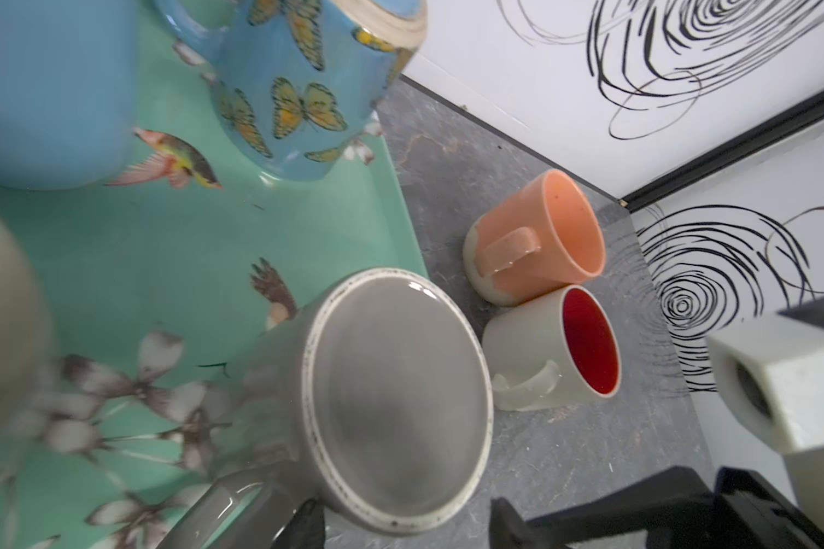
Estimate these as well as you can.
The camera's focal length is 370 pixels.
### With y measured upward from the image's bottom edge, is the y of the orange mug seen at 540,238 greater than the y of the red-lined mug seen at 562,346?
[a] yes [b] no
[a]

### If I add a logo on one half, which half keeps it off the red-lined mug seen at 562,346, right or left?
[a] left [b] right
[a]

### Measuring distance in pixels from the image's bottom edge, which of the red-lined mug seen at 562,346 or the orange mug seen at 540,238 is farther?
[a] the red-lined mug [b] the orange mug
[b]

